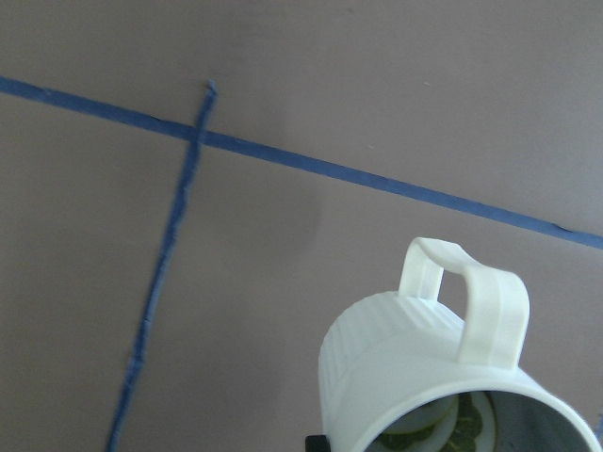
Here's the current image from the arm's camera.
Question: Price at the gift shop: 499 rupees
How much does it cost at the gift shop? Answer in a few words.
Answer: 499 rupees

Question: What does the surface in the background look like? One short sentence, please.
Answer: It is a plain greyish surface marked with blue lines.

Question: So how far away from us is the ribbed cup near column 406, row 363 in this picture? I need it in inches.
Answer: 5.4 inches

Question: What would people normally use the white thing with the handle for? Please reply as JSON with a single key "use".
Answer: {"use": "holding drinks"}

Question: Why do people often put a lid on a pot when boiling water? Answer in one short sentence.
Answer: The lid keeps heat in so the water boils faster.

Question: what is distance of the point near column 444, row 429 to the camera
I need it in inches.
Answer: 6.5 inches

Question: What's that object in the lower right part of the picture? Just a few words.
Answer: A white cup

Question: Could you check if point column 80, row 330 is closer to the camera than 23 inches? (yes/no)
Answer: yes

